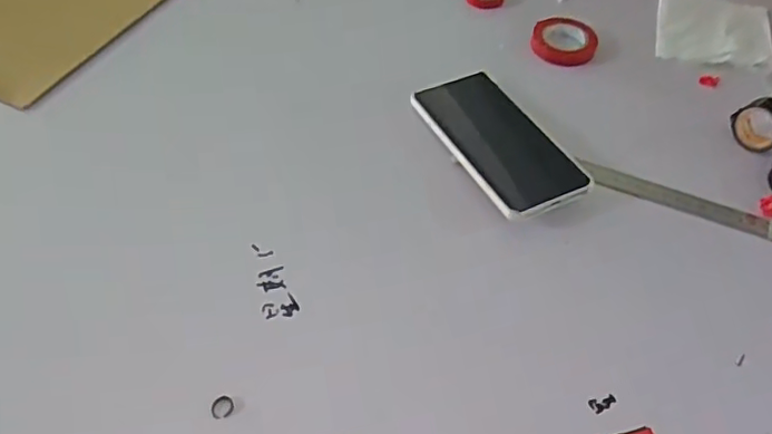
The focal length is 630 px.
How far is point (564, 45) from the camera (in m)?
0.591
